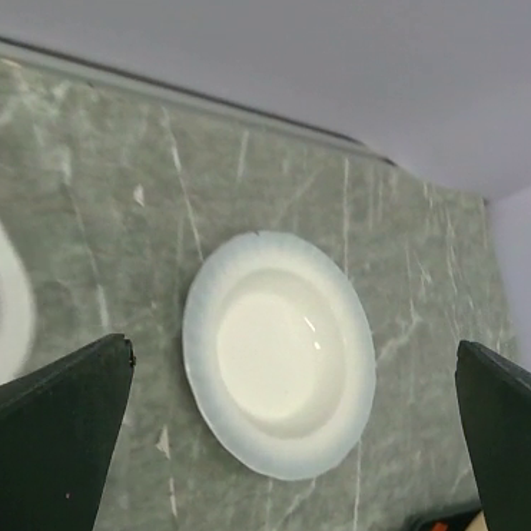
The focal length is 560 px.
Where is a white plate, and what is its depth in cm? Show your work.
Pixel: (278, 337)
Edge pixels: (279, 232), (279, 477)
Size in pixels = 477 − 232 = 245 px
Actual size ≈ 20.3 cm
Distance from the camera = focal length × actual size ÷ size in pixels = 560 × 20.3 ÷ 245 = 46.4 cm
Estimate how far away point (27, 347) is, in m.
0.208
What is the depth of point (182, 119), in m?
0.508
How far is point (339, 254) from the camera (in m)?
0.614
